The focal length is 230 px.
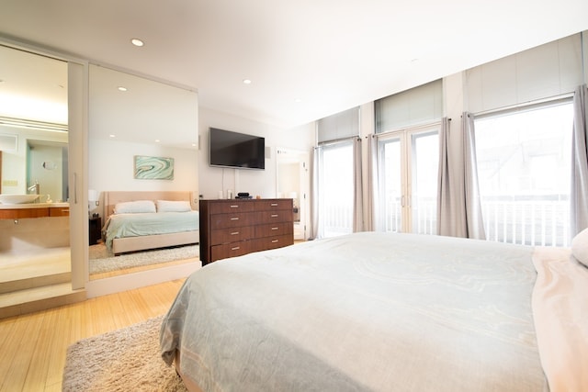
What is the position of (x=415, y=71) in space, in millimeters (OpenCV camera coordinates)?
(1459, -1497, 2754)

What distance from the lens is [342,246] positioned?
62.4 inches

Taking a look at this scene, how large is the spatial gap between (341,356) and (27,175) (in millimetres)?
4583

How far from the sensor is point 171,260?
3.12 m

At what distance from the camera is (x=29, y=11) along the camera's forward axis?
6.03ft

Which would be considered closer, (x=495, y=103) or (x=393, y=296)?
(x=393, y=296)

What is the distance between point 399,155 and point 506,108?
147 cm

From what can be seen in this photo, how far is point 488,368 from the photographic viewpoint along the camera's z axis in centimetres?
47

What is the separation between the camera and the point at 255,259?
1249 millimetres

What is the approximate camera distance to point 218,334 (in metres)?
0.86

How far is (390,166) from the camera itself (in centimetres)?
423

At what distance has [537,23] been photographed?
1960mm

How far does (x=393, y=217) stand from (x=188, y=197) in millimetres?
3440

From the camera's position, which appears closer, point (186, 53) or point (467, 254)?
point (467, 254)

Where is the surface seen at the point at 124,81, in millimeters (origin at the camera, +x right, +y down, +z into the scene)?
(-2005, -1358, 2719)

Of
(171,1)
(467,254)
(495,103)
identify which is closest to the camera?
(467,254)

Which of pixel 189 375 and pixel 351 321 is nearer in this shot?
pixel 351 321

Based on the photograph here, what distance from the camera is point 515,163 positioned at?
2.99 m

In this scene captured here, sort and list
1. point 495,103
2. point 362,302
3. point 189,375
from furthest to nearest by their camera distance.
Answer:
point 495,103
point 189,375
point 362,302

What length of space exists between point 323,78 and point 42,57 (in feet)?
9.82

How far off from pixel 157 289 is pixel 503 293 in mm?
3107

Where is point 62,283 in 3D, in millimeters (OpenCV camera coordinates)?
(-2631, 994, 2617)

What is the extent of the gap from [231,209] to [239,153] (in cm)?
120
